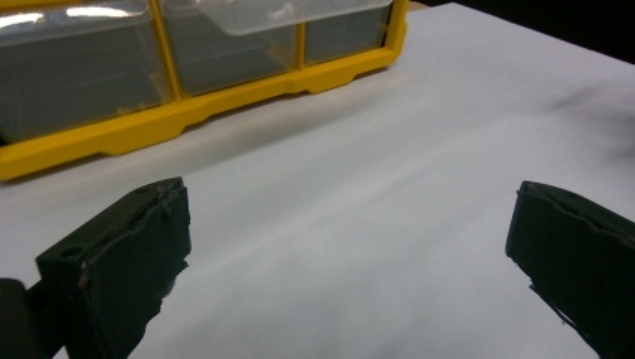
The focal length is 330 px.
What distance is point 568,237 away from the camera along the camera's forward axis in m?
0.065

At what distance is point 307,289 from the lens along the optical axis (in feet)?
0.616

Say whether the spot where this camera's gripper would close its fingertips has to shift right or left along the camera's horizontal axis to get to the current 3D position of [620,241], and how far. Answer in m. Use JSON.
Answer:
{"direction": "right", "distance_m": 0.043}

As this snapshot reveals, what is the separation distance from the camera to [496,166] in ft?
0.910

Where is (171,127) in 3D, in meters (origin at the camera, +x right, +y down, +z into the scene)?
(-0.120, -0.043, 0.265)

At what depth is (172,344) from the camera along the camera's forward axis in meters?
0.162

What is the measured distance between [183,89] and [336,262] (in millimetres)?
186

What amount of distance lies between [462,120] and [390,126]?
7.8cm

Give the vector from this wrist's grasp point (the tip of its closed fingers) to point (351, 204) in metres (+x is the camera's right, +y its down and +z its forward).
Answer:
(0.015, 0.010, 0.122)

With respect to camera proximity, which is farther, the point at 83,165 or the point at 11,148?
the point at 83,165

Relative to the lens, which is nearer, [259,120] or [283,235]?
[283,235]

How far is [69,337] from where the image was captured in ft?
0.189

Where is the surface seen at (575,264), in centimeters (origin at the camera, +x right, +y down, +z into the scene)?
(5.2, 1.7, 6.5)

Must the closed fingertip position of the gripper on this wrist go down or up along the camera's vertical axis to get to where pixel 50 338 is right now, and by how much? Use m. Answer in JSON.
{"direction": "down", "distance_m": 0.020}

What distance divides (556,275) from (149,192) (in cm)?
9.4

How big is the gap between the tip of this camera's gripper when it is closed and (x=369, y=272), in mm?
101

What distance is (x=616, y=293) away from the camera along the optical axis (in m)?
0.059

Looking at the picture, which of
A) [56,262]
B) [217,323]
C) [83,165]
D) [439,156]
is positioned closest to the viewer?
[56,262]

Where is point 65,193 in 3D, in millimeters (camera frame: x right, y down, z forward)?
(-174, 9, 223)

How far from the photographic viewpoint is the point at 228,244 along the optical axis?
0.672 ft

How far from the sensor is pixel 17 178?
0.229 metres

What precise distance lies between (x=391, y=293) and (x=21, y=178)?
0.266 meters

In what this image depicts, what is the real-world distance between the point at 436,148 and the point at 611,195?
14.2 cm

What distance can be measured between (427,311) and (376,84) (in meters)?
0.258

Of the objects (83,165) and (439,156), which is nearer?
(83,165)

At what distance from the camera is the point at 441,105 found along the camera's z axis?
1.122 ft

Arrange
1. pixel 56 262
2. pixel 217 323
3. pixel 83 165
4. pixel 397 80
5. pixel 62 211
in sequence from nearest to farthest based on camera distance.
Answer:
pixel 56 262 < pixel 217 323 < pixel 62 211 < pixel 83 165 < pixel 397 80
